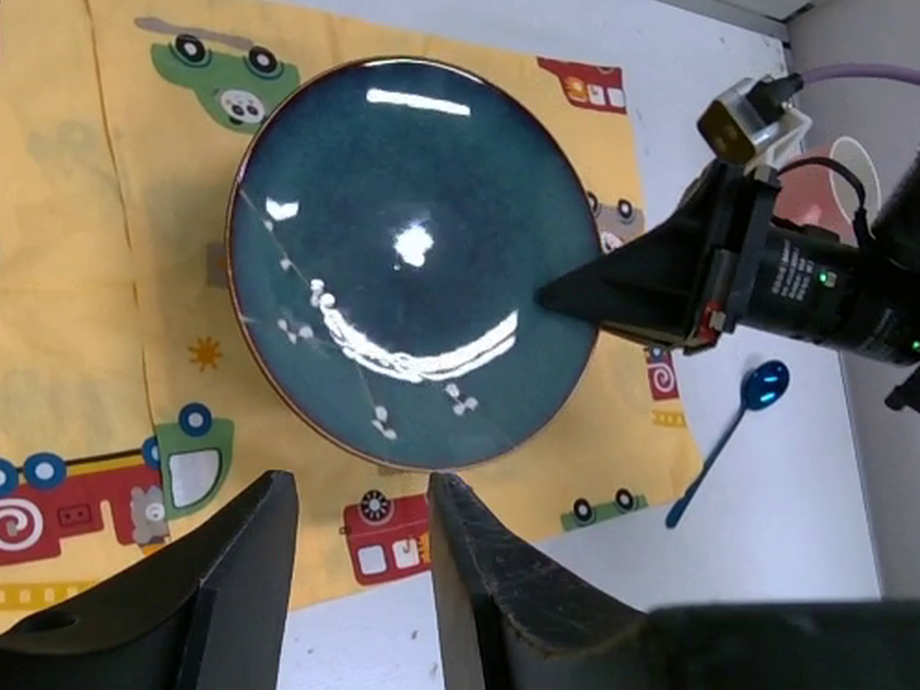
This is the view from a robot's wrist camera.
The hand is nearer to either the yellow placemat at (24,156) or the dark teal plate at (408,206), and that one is the dark teal plate.
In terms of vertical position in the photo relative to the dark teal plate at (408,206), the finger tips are further down.
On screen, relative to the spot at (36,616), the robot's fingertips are higher.
